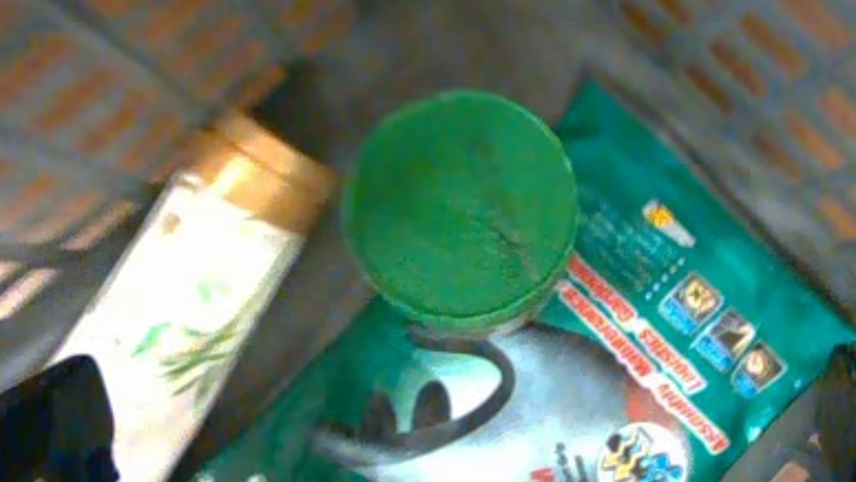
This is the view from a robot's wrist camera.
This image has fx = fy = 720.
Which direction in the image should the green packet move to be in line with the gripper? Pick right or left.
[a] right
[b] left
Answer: [b]
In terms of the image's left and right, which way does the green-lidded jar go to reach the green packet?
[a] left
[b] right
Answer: [b]
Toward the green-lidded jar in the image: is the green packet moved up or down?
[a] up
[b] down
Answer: [a]
